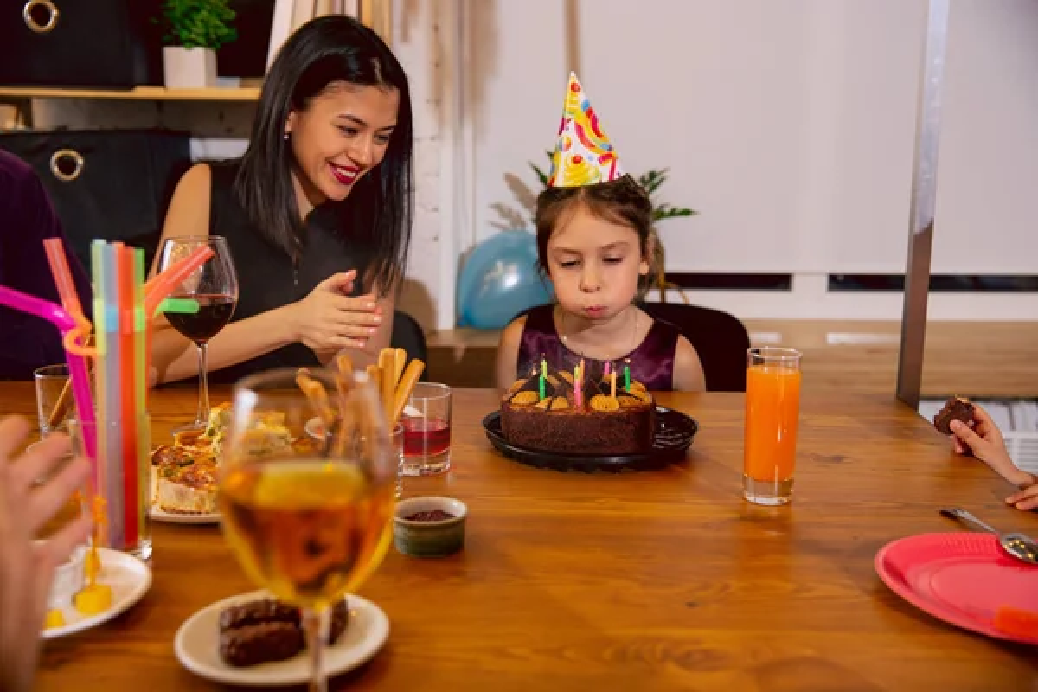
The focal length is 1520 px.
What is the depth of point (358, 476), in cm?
112.2
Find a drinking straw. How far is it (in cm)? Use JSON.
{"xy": [111, 390], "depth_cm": 137.9}
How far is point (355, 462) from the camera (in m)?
1.13
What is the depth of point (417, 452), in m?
1.67
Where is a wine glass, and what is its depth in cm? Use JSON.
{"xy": [206, 300], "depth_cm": 177.3}
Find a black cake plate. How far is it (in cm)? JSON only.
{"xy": [590, 462], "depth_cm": 166.5}
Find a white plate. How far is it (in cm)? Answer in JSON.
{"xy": [288, 670], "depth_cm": 121.9}
